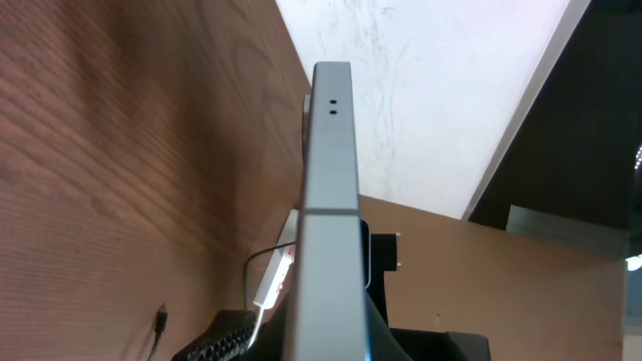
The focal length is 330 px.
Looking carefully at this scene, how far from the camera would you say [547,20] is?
1.195 ft

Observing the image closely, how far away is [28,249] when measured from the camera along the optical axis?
254mm

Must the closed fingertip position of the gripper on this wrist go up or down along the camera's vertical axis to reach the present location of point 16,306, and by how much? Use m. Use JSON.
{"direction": "down", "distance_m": 0.066}

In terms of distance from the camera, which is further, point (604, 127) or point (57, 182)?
point (604, 127)

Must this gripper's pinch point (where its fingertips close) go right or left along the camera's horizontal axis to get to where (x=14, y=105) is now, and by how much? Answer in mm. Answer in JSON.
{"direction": "left", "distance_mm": 213}

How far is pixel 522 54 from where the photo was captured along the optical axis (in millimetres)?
414

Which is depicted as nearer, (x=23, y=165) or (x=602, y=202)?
(x=23, y=165)

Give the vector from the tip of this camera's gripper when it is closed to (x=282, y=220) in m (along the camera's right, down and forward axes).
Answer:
(-0.084, 0.047, 0.577)

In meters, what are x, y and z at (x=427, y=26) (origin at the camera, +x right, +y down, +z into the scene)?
(0.133, -0.198, 0.415)

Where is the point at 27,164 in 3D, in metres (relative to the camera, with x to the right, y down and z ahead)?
(-0.219, -0.012, 0.239)

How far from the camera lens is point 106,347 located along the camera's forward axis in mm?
347

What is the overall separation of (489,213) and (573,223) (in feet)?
0.73

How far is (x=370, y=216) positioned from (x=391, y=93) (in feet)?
1.97

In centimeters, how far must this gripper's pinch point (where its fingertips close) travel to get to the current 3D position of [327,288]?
3.0

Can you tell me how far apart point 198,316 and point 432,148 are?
1.787 feet

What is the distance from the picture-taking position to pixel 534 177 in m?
0.85

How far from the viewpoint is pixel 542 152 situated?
74.6 centimetres

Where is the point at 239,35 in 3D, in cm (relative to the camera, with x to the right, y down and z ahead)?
(-10.7, -18.3, 40.9)

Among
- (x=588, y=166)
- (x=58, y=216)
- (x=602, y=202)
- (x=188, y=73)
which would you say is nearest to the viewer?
(x=58, y=216)

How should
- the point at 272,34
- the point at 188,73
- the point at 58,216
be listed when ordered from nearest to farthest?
1. the point at 58,216
2. the point at 188,73
3. the point at 272,34

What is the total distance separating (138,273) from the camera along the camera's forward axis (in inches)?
14.20

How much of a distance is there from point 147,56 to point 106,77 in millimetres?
46

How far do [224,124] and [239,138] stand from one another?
0.136 feet

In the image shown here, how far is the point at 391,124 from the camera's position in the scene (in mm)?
660

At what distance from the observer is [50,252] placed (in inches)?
10.60

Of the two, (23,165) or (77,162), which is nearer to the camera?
(23,165)

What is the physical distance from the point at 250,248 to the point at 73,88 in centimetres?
38.3
